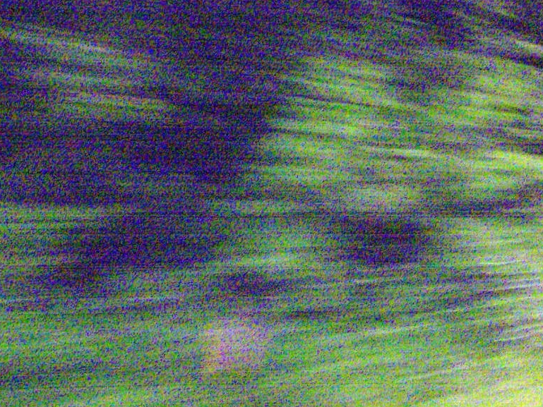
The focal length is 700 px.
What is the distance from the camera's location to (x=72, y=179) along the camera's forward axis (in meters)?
5.20

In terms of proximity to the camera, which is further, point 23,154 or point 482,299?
point 482,299

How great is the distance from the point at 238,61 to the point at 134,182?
1547 millimetres

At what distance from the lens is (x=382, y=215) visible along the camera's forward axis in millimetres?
4911

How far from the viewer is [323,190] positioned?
188 inches

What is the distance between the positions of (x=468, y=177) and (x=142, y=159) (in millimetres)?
2519

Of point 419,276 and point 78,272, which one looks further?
point 78,272

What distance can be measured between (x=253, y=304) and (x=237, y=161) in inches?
43.9

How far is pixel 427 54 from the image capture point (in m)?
5.75

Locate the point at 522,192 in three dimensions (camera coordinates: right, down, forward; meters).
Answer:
(2.15, -0.09, 5.81)

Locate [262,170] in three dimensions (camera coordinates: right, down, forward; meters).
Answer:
(-0.05, -0.23, 5.12)

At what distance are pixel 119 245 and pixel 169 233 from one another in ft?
2.83

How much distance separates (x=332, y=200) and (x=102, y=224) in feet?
5.59

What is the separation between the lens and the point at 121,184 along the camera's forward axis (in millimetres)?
5228

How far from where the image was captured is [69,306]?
13.2ft

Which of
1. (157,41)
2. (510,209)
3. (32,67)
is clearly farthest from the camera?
(510,209)

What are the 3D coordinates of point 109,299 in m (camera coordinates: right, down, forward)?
(-1.01, 0.59, 4.64)

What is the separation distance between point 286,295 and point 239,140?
4.94 ft

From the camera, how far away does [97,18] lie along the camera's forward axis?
178 inches

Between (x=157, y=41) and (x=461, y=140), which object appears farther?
(x=461, y=140)

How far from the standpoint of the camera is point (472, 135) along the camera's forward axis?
21.1ft

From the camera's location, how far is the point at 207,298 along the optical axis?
494 cm

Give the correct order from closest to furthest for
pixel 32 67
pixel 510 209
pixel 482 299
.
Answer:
pixel 32 67, pixel 482 299, pixel 510 209
